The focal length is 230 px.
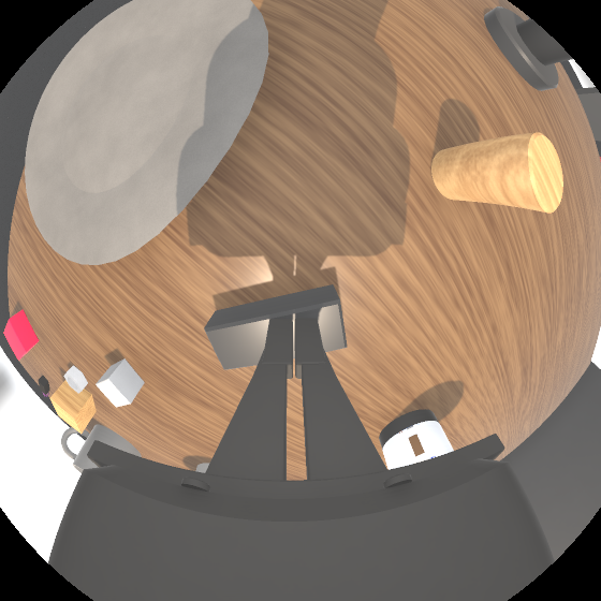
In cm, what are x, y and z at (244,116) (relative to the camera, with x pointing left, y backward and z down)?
(2.4, -7.1, -7.7)

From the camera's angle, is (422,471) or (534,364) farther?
(534,364)

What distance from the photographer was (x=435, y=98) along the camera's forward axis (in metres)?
0.077

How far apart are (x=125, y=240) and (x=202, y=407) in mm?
139

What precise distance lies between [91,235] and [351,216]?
0.493 ft

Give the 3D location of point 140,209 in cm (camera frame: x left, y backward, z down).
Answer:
(8.1, -8.8, -4.6)

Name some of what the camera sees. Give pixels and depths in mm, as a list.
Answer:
- nut [77,378]: 142 mm
- cube [74,406]: 137 mm
- block [251,321]: 104 mm
- cylinder [502,172]: 50 mm

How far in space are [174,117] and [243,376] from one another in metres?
0.165

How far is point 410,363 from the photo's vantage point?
14.9 cm

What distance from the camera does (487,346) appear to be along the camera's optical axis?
0.149 m

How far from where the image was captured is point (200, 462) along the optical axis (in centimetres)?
20.8

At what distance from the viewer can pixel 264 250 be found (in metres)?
0.114

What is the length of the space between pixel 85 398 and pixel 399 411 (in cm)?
32.9

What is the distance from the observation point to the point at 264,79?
7.6 cm

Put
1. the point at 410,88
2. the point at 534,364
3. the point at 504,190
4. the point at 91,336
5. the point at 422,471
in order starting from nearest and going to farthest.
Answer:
the point at 422,471 → the point at 504,190 → the point at 410,88 → the point at 91,336 → the point at 534,364

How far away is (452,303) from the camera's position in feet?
0.427

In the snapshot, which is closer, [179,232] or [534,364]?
[179,232]

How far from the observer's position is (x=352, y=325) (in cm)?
13.4
